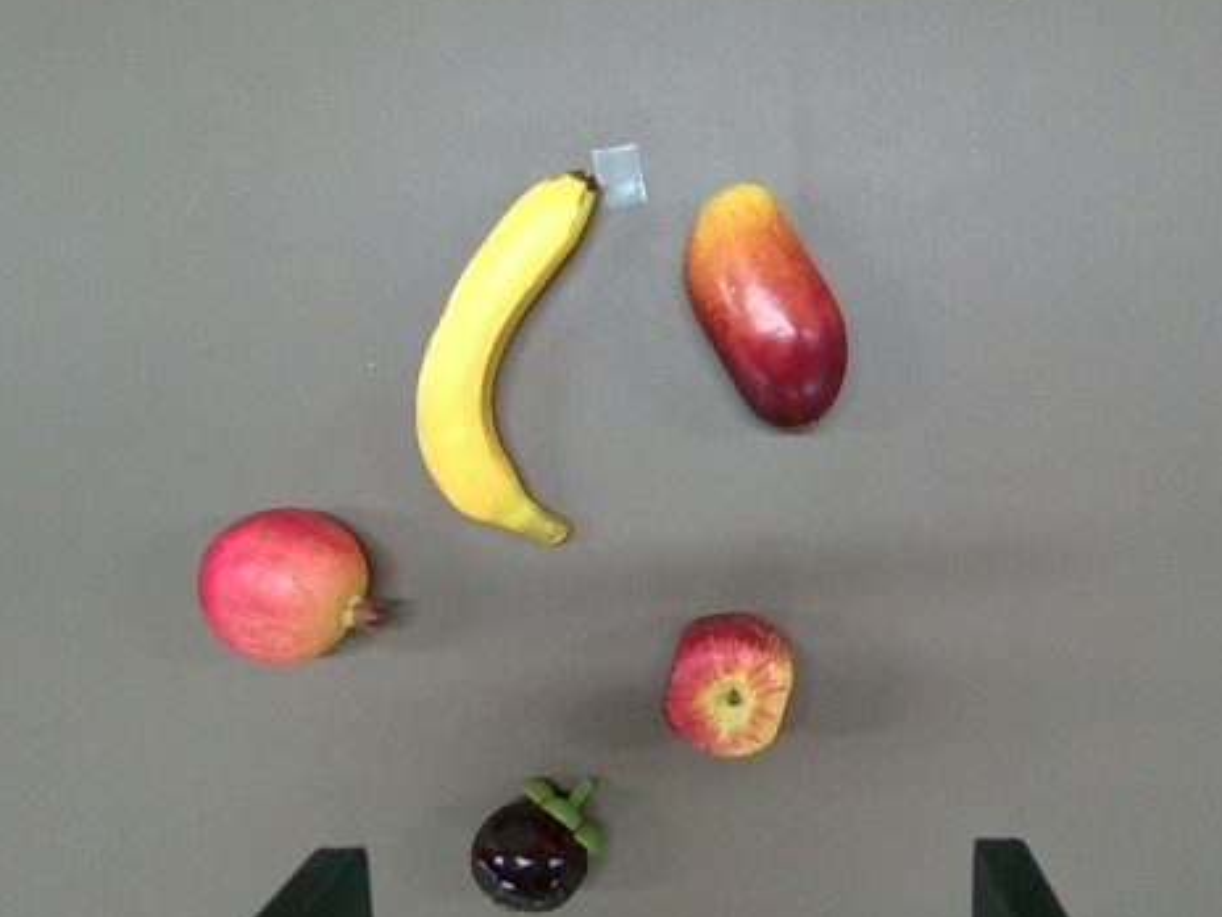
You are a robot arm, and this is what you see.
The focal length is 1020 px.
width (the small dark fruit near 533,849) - 6.5 centimetres
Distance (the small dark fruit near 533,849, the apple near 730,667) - 14.3 centimetres
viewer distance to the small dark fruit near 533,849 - 52.0 centimetres
